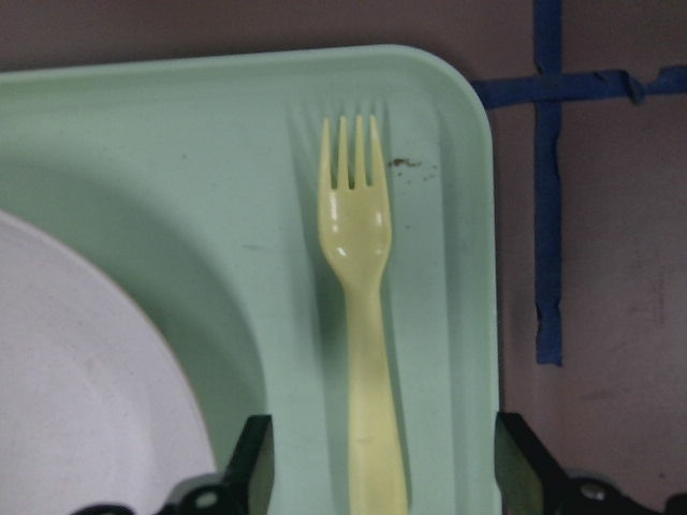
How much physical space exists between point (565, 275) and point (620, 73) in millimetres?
75

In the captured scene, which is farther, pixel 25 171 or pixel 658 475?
pixel 658 475

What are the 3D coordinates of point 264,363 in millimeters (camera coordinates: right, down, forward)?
(-30, 39, 185)

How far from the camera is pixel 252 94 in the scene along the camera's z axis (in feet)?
0.560

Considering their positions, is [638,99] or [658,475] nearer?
[638,99]

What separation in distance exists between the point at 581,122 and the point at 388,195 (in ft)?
0.246

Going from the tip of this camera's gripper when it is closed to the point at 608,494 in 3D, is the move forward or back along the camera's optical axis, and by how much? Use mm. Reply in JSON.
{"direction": "back", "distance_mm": 54}

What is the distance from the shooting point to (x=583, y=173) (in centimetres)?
18.3

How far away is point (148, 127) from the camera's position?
6.70 inches

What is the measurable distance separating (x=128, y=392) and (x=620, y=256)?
0.190 meters

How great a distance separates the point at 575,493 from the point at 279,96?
0.143 m

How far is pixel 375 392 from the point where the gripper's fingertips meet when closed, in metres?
0.027

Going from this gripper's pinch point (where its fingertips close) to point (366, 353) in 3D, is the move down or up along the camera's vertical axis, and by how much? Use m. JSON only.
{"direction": "up", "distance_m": 0.023}

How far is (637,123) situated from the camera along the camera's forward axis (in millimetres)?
182

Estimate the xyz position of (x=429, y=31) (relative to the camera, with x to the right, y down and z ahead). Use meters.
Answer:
(0.029, -0.078, 0.173)

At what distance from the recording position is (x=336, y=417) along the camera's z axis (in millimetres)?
190

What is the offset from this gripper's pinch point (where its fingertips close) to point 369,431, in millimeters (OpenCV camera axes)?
(-3, 9, 29)

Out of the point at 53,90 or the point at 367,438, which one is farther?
the point at 367,438

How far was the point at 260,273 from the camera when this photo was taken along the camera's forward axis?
18.0cm

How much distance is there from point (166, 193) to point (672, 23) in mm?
190

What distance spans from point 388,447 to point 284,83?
0.455ft

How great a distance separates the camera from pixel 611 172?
0.184m

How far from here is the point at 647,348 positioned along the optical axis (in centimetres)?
19.5

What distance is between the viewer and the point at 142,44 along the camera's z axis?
16.8cm

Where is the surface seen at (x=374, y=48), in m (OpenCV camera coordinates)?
(0.009, -0.069, 0.165)
